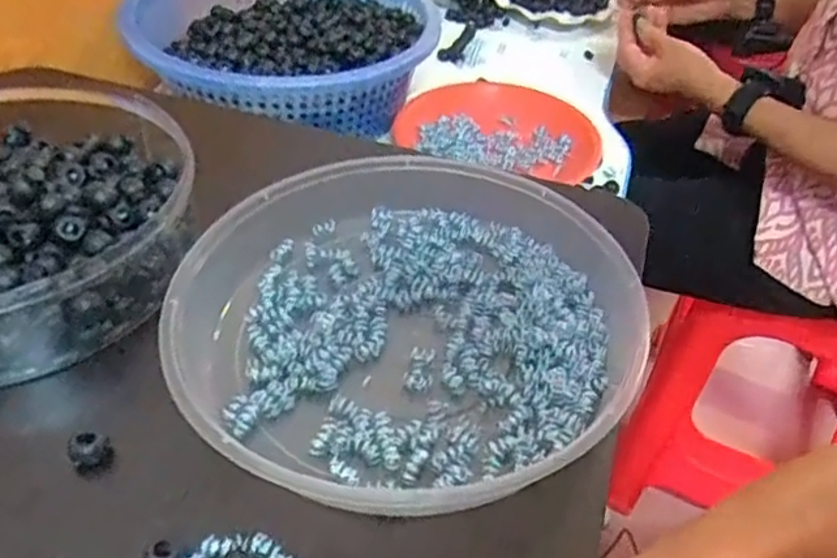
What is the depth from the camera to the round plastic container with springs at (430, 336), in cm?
39.3
